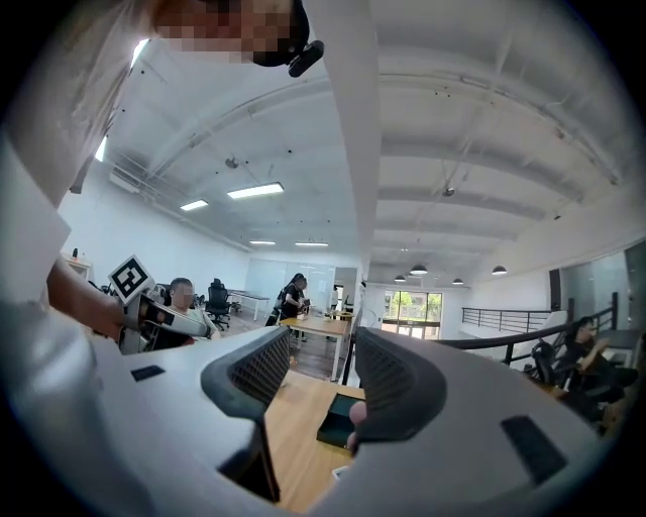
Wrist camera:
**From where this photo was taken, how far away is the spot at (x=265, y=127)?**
201 cm

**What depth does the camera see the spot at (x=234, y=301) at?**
559 cm

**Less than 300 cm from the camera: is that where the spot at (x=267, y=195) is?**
nope

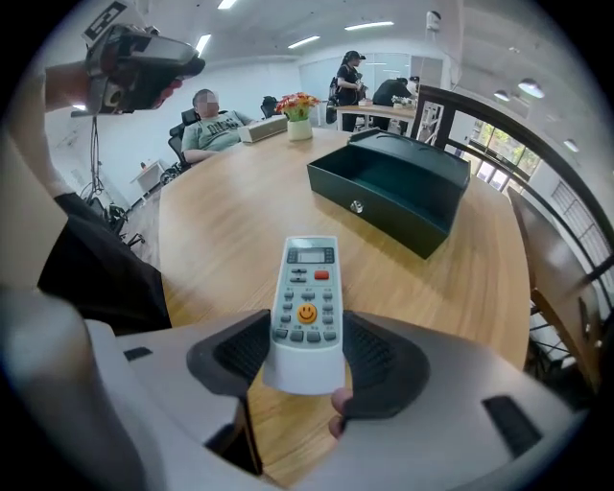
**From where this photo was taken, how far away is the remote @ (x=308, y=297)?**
10 cm

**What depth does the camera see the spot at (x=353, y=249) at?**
19 cm

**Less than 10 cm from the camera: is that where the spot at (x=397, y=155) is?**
nope

